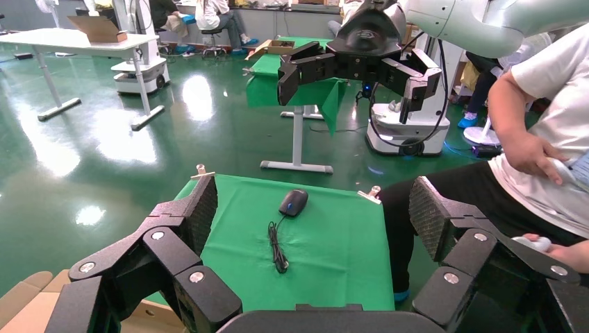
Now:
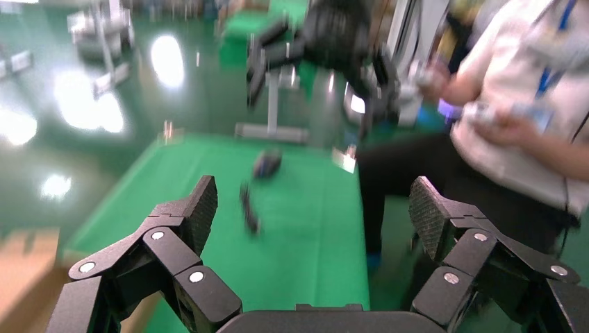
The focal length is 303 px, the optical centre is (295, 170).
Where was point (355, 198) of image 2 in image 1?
[381, 234]
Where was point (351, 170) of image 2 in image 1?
[376, 206]
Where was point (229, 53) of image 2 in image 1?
[256, 90]
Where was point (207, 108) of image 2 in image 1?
[233, 142]
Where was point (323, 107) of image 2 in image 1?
[346, 140]
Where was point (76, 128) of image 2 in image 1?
[113, 160]
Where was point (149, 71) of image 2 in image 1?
[181, 109]
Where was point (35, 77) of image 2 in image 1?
[80, 115]
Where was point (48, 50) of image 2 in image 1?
[93, 90]
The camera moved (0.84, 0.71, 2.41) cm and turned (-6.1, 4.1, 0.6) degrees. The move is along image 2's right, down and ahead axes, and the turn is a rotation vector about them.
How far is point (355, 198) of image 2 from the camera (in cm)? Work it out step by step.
Same point in image 1: (381, 234)
Lens distortion: small
With the camera's turn undone = (381, 234) rotated by (6.1, -4.1, -0.6) degrees = (357, 199)
Parallax in x = 357 - 355 = 2 px, too small to triangulate
Depth by eye ≈ 70.2 cm
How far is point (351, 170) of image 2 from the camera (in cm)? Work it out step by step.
Same point in image 1: (376, 206)
Lens distortion: small
With the camera's turn undone = (376, 206) rotated by (6.1, -4.1, -0.6) degrees = (353, 173)
Parallax in y = 173 - 170 = 3 px, too small to triangulate
Depth by eye ≈ 78.4 cm
